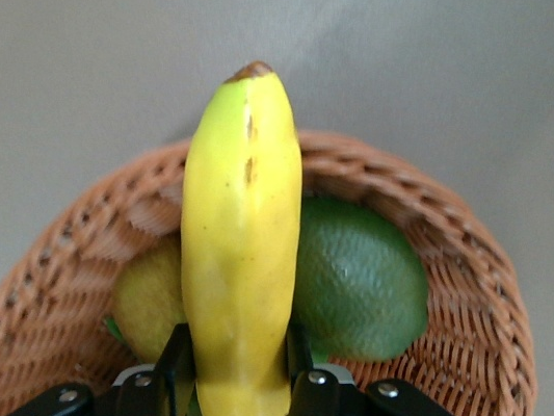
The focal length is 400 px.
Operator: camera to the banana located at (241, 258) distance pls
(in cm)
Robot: Somewhere near 12.2 centimetres.
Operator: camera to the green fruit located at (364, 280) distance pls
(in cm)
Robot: Somewhere near 15.9 centimetres.
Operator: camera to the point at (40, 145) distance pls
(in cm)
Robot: Somewhere near 21.6 centimetres.
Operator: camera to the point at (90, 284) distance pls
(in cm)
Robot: Somewhere near 17.8 centimetres.
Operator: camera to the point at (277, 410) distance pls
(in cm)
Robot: Somewhere near 13.8 centimetres.
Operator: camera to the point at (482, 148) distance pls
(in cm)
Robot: Somewhere near 23.2 centimetres.
